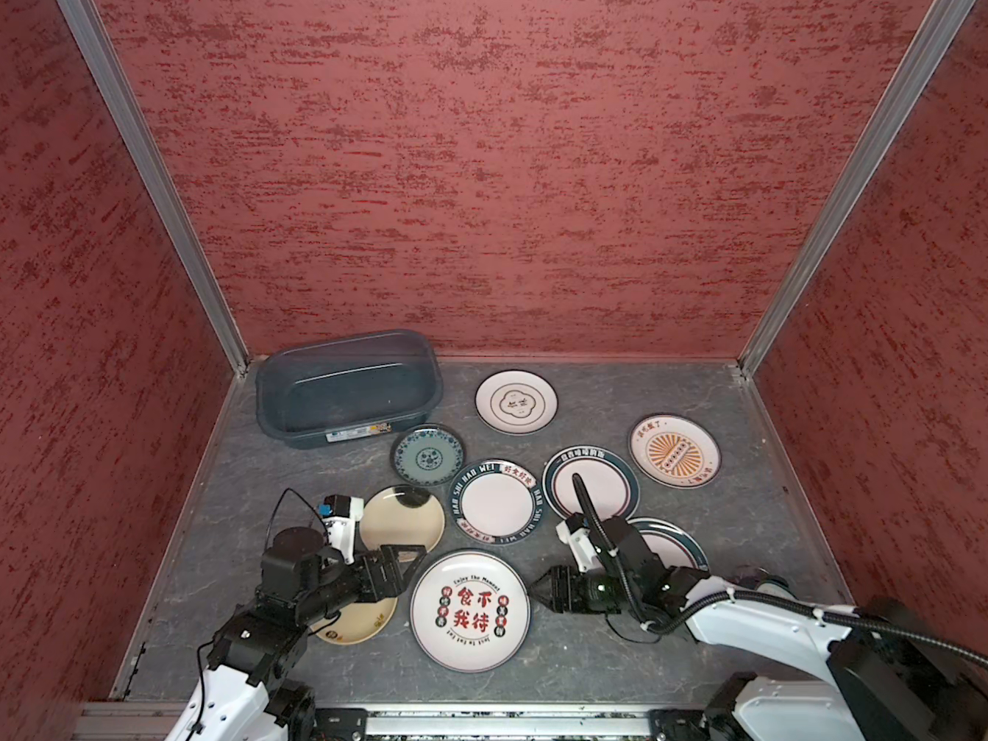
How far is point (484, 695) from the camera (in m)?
0.794
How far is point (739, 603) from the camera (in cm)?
57.2
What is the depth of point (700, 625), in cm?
60.2
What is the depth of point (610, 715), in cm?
78.6
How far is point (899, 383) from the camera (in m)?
0.852
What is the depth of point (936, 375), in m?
0.781
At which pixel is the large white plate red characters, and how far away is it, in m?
(469, 611), 0.868 m
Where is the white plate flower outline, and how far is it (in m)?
(516, 402), 1.162 m
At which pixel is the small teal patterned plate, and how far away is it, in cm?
(427, 454), 107.5 cm
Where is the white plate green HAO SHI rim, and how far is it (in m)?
(492, 502), 1.004 m
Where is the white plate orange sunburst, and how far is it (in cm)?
(677, 450), 108.4 cm
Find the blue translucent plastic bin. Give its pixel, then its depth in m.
(307, 394), 1.184 m
